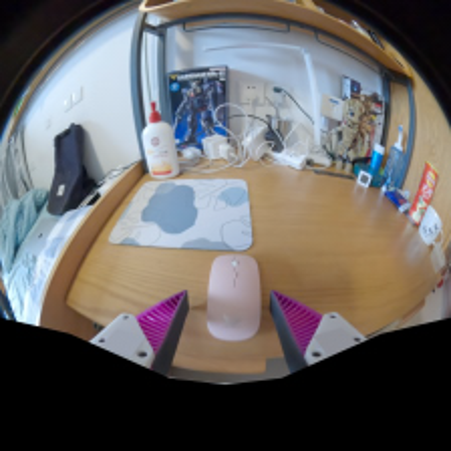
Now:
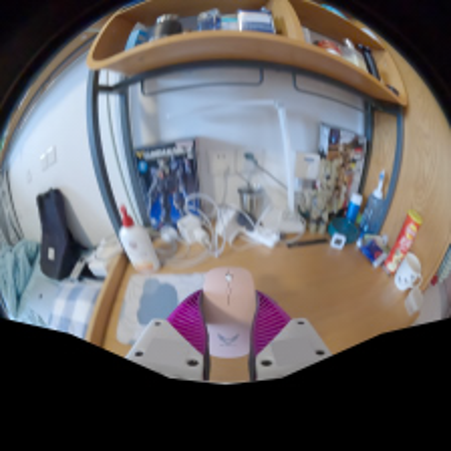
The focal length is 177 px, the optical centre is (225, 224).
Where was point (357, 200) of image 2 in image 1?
[380, 150]
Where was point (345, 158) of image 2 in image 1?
[366, 108]
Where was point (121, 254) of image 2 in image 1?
[139, 163]
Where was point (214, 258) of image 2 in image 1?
[239, 168]
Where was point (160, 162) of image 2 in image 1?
[192, 83]
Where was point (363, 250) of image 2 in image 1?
[388, 195]
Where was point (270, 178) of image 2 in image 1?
[298, 113]
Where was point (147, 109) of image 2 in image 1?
[183, 47]
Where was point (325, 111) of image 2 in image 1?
[346, 69]
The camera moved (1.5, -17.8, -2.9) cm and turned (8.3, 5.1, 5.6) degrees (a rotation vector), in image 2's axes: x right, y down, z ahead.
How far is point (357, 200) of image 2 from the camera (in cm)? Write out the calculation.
Same point in image 1: (380, 150)
Lens distortion: too large to triangulate
Depth by eye: about 52.7 cm
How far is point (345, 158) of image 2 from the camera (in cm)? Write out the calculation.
Same point in image 1: (366, 108)
Lens distortion: too large to triangulate
Depth by eye: about 48.0 cm
